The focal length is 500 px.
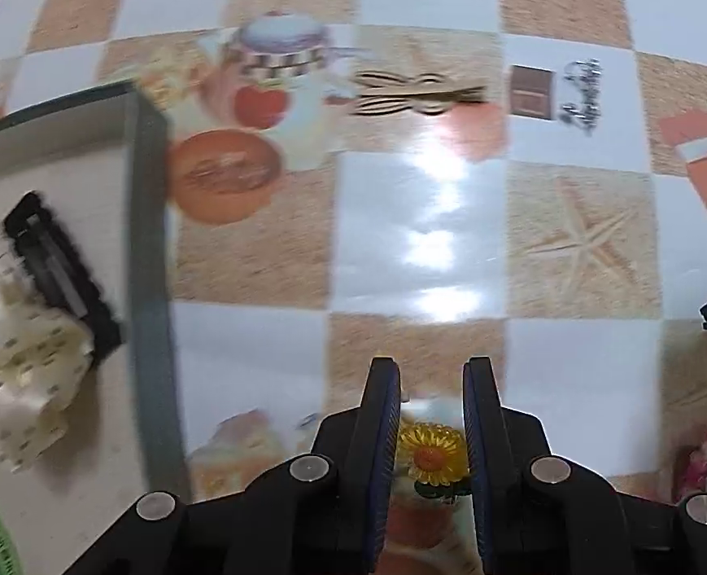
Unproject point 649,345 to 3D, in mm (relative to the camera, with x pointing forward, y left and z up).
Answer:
(175, -117, -26)

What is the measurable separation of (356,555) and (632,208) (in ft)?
0.580

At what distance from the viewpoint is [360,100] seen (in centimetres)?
20.0

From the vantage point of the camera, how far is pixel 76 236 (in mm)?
201

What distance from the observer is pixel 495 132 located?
0.193 meters

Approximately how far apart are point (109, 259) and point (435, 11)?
0.181m

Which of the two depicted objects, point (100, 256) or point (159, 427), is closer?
point (159, 427)

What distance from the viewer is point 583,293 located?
18.1 centimetres

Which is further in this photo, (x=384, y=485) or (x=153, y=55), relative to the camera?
(x=153, y=55)

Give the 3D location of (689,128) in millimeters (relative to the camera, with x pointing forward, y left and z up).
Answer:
(184, -152, 72)

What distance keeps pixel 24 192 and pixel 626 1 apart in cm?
31.7

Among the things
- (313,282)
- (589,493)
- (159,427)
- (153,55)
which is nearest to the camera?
(589,493)

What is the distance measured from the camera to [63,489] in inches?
7.30

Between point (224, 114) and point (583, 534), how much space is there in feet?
0.663

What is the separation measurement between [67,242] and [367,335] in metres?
0.136

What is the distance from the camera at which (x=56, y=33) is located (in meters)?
0.225

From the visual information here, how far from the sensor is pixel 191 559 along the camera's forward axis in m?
0.071

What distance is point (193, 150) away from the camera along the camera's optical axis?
0.204m

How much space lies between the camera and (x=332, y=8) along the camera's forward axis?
0.682 ft

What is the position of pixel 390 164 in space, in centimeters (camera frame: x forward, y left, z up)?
(19.5, -1.4, 4.8)

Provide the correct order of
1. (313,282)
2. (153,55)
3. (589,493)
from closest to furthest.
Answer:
1. (589,493)
2. (313,282)
3. (153,55)

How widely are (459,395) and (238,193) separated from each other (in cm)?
11.7
